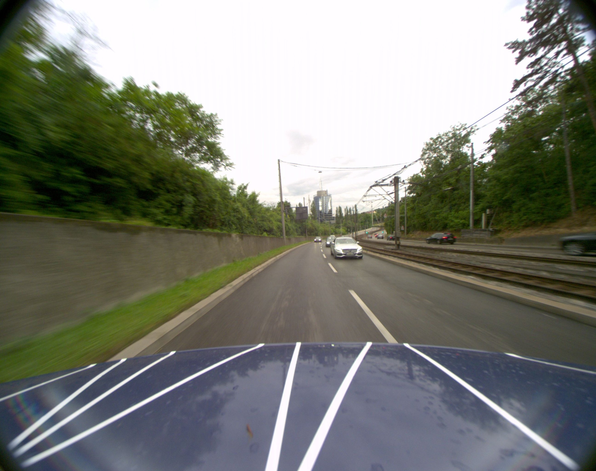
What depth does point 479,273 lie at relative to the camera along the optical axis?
9.11 meters

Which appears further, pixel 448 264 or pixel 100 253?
pixel 448 264

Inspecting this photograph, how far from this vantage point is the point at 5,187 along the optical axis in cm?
362

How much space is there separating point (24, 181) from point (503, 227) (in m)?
33.4

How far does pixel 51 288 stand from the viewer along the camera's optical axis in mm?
3032

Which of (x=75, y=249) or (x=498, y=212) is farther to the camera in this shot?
(x=498, y=212)

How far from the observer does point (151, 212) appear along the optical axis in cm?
751

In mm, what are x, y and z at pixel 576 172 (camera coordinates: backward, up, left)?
(-19578, 6084, -25962)

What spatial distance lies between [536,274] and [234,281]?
36.4 ft

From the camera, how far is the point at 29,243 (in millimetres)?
2859

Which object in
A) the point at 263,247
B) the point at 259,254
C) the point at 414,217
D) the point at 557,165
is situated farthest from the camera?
the point at 414,217

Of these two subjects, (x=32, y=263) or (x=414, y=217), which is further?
(x=414, y=217)

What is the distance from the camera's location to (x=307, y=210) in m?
40.4

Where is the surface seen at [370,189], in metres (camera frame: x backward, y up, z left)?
(-21.21, 4.92, -7.25)

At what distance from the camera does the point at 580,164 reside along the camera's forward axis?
67.1 ft

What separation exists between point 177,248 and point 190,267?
2.65 ft

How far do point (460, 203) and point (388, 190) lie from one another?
21.1 metres

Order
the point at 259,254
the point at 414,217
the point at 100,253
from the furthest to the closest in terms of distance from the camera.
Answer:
the point at 414,217, the point at 259,254, the point at 100,253

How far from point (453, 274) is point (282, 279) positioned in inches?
273

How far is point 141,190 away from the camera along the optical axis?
6.12 metres

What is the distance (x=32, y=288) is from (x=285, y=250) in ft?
57.1

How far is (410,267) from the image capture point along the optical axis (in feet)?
30.5

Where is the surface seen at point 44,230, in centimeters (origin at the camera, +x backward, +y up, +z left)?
(-303, 11, 369)
